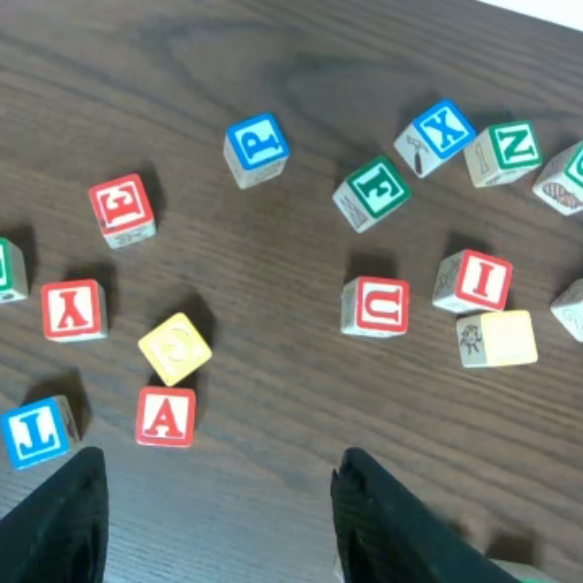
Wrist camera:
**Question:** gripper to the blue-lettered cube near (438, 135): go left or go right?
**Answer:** right

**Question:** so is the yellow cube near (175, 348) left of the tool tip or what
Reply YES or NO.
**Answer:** YES

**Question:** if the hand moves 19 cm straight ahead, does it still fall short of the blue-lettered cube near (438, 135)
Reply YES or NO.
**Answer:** YES

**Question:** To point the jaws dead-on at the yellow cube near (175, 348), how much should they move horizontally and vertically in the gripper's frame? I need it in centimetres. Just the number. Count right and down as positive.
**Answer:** [-2.2, 8.2]

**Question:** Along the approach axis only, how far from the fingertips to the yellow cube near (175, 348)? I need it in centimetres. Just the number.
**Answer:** 17.3

